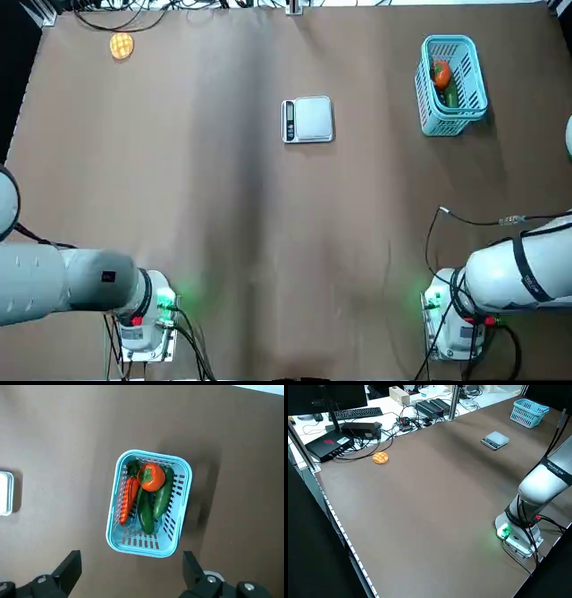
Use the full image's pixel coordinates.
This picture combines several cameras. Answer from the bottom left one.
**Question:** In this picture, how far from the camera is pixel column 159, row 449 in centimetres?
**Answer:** 58.3 centimeters

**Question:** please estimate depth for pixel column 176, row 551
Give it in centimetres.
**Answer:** 63.3 centimeters

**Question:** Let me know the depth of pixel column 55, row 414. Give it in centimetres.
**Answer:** 55.8 centimeters

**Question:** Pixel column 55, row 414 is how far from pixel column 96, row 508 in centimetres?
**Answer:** 33.7 centimeters

